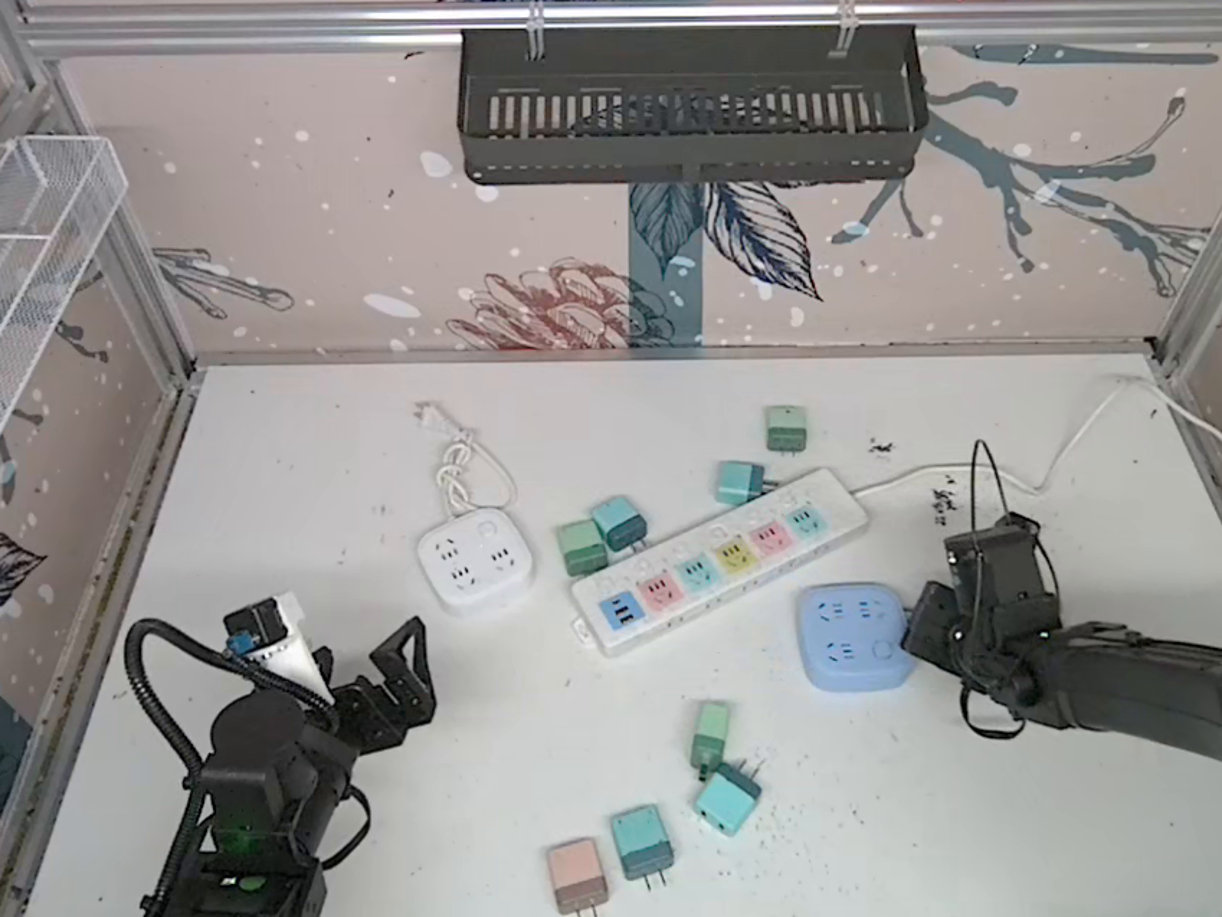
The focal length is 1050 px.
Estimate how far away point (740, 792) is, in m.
0.877
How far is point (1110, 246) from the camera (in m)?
1.170
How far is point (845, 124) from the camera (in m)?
0.945
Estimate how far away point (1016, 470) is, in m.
1.100
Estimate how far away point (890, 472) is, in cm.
110.4
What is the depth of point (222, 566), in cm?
104.7
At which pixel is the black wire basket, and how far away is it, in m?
(573, 111), 1.079 m
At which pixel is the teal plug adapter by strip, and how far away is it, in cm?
(736, 482), 109.0 cm
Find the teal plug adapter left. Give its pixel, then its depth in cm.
(622, 527), 105.1 cm
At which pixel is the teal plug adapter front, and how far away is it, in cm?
(646, 851), 84.6 cm
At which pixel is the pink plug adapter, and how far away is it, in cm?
(579, 881), 83.3 cm
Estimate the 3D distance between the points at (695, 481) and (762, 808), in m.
0.354
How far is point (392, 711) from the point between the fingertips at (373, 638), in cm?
9.8
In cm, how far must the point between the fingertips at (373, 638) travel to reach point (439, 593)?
14.8
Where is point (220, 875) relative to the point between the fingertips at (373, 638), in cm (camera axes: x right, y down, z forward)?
-4.9, 11.2, -20.1
